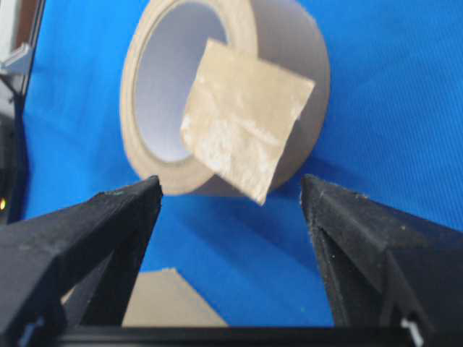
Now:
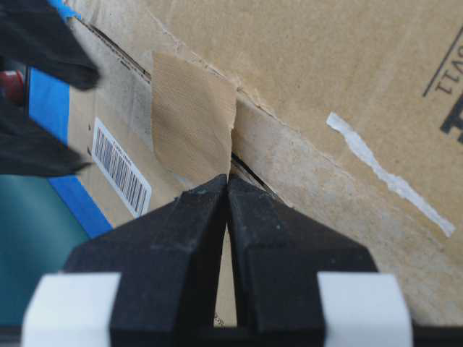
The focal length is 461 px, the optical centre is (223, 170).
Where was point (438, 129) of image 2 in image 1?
out of view
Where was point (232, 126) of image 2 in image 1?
moved
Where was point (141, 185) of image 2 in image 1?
out of view
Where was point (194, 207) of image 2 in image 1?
on the gripper
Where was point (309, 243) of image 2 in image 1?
on the gripper
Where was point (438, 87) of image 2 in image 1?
out of view
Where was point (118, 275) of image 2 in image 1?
out of view
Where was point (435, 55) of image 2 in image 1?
out of view
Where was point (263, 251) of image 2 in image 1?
on the gripper
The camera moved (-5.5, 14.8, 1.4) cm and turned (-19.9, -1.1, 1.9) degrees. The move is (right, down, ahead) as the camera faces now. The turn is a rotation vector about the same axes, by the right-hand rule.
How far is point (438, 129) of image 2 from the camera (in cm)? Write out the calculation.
In image 1: out of view, so can't triangulate
Depth by eye ≈ 9.5 cm
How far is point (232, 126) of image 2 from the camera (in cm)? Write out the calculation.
In image 1: it moved, so can't triangulate
Depth by eye ≈ 14.0 cm
